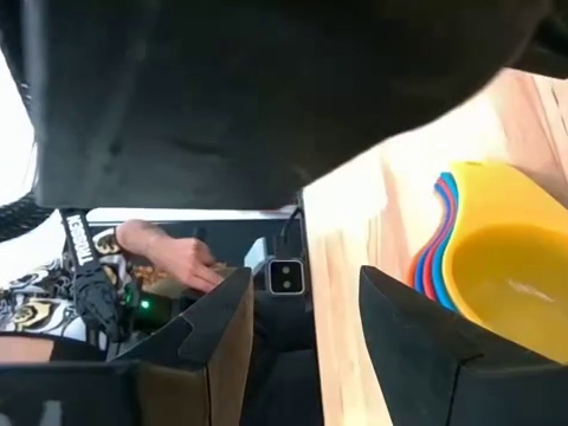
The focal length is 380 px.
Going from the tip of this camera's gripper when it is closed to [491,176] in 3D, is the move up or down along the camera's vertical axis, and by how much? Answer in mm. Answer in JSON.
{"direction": "up", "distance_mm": 36}

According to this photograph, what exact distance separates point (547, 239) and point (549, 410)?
12.6cm

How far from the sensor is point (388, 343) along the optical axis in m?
0.086

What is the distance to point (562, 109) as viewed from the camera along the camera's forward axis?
0.181 m

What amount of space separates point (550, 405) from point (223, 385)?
4.5 cm

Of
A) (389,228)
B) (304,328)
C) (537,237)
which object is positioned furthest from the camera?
(304,328)

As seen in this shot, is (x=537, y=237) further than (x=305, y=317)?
No

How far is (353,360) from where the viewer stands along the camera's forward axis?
14.10 inches

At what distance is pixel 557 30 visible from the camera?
0.097 m

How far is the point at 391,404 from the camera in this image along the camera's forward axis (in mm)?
86

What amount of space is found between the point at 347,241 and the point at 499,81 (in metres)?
0.208

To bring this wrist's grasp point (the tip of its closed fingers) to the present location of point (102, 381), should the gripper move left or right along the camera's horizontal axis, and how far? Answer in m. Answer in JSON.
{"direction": "left", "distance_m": 0.023}

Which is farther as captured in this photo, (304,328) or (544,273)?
(304,328)

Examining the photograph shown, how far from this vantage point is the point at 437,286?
141mm

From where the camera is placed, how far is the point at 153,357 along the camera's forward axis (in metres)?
0.057

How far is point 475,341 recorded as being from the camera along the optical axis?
0.065m

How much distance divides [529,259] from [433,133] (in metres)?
0.137

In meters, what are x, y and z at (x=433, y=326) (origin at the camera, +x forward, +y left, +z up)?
(0.071, -0.027, -0.021)

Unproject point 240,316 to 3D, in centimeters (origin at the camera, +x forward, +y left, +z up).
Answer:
(7.7, 0.9, -2.1)

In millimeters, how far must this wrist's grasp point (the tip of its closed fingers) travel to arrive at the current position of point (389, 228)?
220

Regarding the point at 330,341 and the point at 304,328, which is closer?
the point at 330,341

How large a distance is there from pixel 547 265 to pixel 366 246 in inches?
7.87

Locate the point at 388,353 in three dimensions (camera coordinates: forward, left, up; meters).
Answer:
(0.086, -0.023, -0.031)

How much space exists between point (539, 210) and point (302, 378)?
36.4 cm

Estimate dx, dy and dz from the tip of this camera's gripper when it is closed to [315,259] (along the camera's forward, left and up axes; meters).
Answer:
(0.360, -0.031, -0.038)

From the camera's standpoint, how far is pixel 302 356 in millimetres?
465

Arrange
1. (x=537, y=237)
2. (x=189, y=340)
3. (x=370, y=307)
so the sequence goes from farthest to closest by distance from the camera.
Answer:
(x=537, y=237) → (x=370, y=307) → (x=189, y=340)
